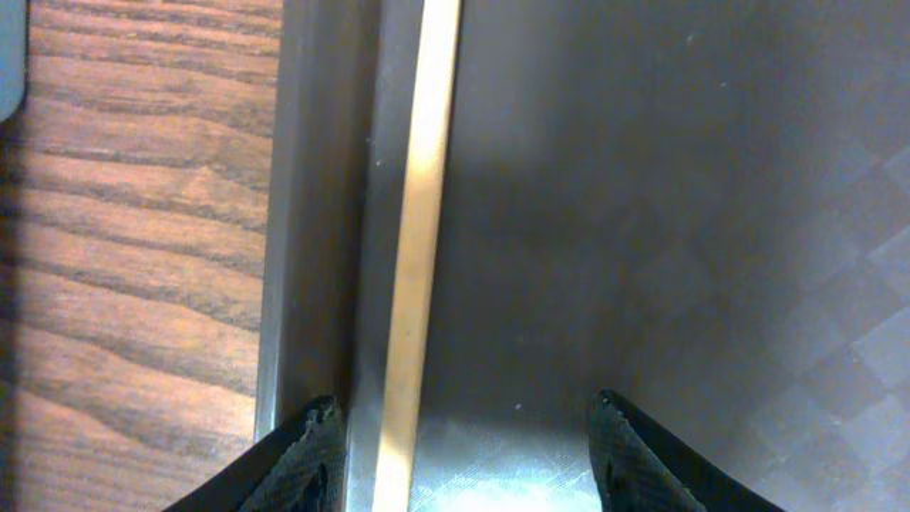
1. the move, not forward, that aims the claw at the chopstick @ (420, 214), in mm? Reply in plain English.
Relative to where the gripper currently aims, the chopstick @ (420, 214) lies 7 mm to the left and 38 mm up.
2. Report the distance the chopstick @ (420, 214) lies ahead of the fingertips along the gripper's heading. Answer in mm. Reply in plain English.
The axial distance from the jaws to the chopstick @ (420, 214) is 18 mm.
